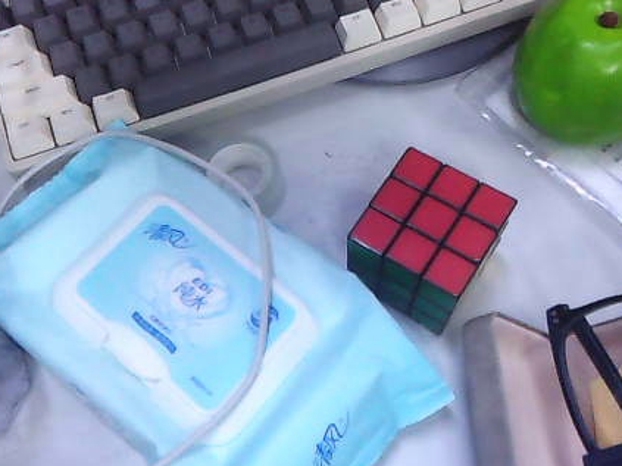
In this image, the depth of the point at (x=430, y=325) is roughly 33.1 centimeters.
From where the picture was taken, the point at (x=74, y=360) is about 30.1 centimeters away.
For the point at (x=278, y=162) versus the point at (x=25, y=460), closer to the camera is the point at (x=25, y=460).
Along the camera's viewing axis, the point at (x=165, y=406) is 29.0 centimeters out.
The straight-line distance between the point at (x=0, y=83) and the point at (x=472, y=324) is 28.7 centimeters.
